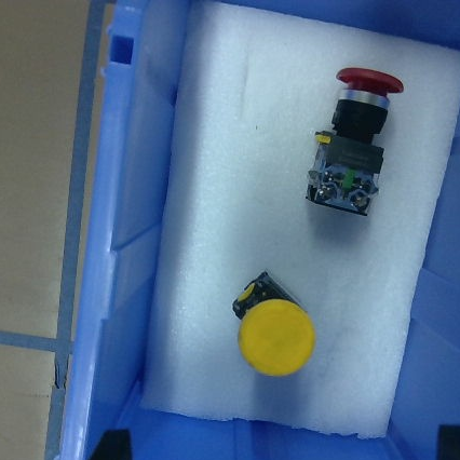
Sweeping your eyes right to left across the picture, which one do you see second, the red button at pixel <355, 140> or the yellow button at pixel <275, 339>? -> the yellow button
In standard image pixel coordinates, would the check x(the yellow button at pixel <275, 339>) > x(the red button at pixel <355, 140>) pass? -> no
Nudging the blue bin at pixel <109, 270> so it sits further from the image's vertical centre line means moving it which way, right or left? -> left
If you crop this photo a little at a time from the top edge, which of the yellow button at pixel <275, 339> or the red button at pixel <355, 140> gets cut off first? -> the red button
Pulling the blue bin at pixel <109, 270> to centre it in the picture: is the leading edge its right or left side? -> right
